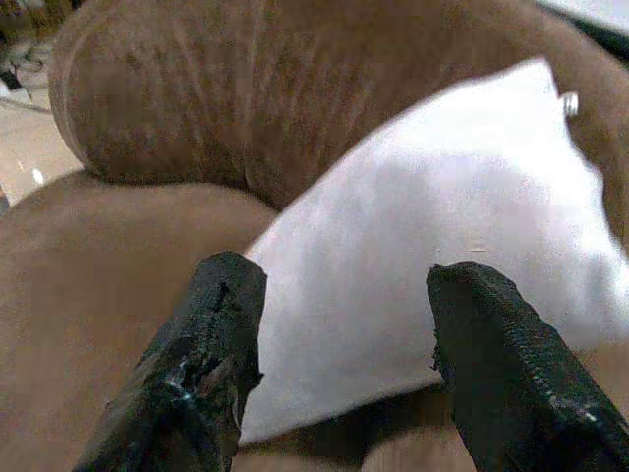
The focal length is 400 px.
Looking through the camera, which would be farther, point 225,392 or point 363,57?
point 363,57

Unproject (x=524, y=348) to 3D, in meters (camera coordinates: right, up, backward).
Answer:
(0.035, -0.019, -0.064)

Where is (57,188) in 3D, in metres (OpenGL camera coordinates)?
(-0.418, 0.073, -0.648)

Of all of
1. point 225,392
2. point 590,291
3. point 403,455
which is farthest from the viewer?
point 403,455

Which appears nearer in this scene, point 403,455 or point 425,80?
point 403,455

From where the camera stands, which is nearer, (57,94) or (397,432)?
(397,432)

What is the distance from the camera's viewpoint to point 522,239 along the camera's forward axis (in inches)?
7.39

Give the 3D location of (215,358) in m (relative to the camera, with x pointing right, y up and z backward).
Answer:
(-0.015, -0.020, -0.063)

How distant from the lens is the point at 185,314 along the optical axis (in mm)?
71

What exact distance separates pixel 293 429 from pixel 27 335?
1.041 ft

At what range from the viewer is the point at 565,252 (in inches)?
7.18

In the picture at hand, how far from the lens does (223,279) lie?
0.082 m

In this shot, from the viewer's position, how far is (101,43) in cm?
54.9

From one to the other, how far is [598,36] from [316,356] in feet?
1.531

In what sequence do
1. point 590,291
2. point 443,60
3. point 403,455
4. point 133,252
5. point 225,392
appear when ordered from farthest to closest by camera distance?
point 133,252, point 443,60, point 403,455, point 590,291, point 225,392

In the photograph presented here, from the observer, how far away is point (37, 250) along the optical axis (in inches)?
20.99

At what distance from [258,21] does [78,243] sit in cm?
39.7

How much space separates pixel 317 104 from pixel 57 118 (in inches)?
15.82

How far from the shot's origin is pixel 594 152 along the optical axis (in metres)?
0.324

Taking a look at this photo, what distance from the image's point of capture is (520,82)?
0.985 feet

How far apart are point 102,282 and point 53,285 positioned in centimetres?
5.7

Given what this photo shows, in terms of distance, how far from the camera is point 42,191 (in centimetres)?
64.4

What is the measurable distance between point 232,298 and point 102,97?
61.0 centimetres
